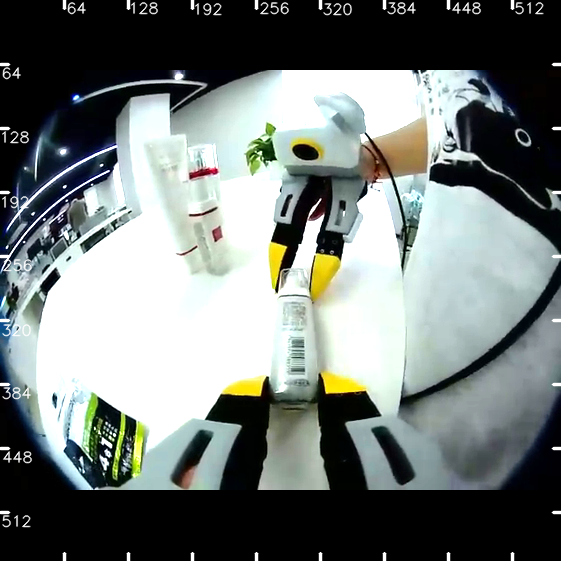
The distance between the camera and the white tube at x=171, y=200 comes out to 15.9 centimeters.
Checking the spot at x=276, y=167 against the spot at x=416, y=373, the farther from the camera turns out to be the spot at x=276, y=167.
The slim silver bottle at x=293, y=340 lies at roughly 11.7 centimeters from the camera.
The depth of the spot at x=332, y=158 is 12.3 centimeters.
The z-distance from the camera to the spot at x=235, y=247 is 27.6 centimeters.
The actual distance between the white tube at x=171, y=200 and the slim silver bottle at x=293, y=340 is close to 19.5 centimeters.
